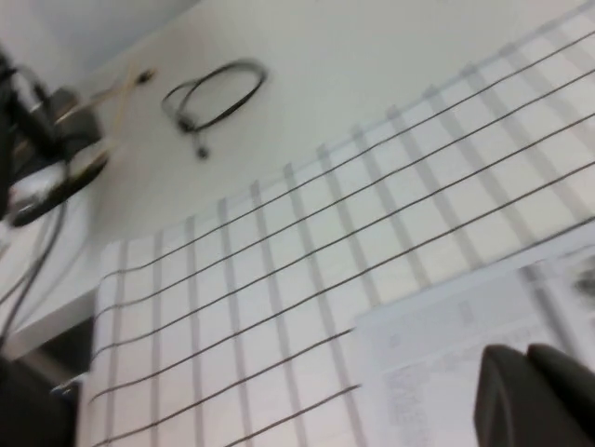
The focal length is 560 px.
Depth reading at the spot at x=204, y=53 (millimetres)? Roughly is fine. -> 872
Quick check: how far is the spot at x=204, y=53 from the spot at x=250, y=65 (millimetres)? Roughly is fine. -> 123
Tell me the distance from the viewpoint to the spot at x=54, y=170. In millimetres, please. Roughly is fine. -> 770
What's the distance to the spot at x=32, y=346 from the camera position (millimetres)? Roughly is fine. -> 638
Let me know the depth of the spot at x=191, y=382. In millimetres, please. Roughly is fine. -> 485
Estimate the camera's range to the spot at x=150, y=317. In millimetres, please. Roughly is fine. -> 556
